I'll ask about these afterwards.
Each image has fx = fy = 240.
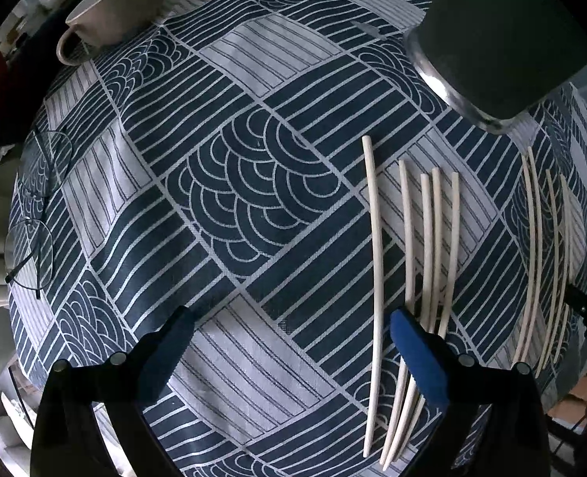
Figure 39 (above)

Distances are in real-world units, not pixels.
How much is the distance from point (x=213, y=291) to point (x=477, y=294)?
Approximately 6.1 inches.
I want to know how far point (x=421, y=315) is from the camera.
Approximately 4.4 inches.
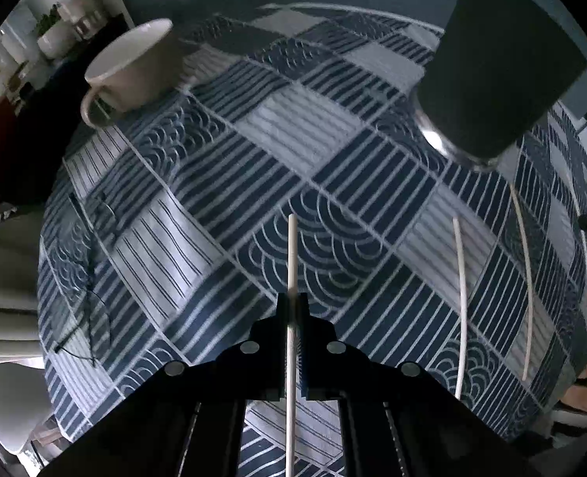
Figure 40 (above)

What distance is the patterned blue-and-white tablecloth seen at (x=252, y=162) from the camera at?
Approximately 6.6 inches.
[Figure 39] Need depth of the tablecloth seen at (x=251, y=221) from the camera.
Approximately 4.6 inches.
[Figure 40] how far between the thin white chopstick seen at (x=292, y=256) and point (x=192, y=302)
Approximately 2.8 inches.
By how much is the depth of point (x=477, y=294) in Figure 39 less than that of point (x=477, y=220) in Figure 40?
1.7 inches.
